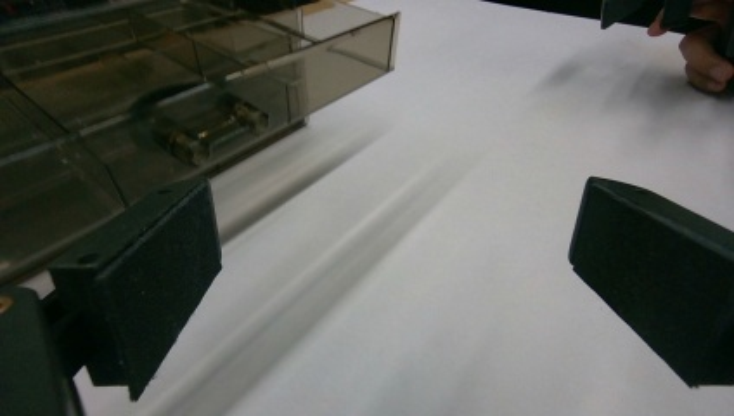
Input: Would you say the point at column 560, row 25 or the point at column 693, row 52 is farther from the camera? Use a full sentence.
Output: Comparing the point at column 693, row 52 and the point at column 560, row 25, the more distant object is the point at column 560, row 25.
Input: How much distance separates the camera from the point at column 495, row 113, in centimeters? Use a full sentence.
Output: The point at column 495, row 113 lies at roughly 31.5 cm from the camera.
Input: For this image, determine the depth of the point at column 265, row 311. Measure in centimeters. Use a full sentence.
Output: From where the picture was taken, the point at column 265, row 311 is about 17.1 cm away.
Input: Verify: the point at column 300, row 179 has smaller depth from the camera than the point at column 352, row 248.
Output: No
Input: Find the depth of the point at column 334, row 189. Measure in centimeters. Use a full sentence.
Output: The depth of the point at column 334, row 189 is 23.9 cm.
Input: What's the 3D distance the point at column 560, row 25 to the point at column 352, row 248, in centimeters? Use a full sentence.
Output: The direct distance between the point at column 560, row 25 and the point at column 352, row 248 works out to 46.9 cm.
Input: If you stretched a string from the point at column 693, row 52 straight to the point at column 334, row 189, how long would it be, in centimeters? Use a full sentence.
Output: The 3D distance between the point at column 693, row 52 and the point at column 334, row 189 comes to 34.8 cm.
